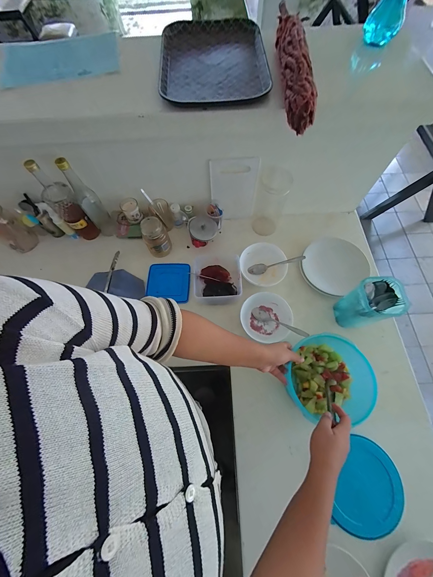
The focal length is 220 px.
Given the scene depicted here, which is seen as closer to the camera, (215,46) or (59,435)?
(59,435)

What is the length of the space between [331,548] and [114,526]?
0.598 metres

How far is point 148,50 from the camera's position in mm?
606

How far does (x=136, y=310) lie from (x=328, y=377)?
52.8 centimetres

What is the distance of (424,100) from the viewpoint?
1.568 feet

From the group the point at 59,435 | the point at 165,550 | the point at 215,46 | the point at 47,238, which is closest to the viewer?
the point at 59,435

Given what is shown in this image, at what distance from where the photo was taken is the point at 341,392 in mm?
570

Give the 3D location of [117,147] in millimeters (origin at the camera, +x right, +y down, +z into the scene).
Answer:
(-243, -346, 547)

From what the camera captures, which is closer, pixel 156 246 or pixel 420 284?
pixel 156 246

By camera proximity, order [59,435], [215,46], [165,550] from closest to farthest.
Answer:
[59,435] < [165,550] < [215,46]

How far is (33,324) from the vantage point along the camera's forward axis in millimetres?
191

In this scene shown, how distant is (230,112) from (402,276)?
1.653 metres

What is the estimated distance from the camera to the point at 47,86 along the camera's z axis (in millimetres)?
579

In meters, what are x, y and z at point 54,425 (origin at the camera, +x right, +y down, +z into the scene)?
(-0.115, 0.097, 0.158)

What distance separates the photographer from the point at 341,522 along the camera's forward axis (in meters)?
0.496

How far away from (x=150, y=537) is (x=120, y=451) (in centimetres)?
6.7

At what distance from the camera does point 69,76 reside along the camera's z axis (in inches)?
22.13

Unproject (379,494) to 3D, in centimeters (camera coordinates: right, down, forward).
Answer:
(36.6, 46.4, 50.2)

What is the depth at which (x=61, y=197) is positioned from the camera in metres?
0.640

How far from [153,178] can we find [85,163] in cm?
17.5

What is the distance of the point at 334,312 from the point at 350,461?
37.3 centimetres

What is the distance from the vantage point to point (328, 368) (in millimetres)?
589

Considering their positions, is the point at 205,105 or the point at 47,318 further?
the point at 205,105
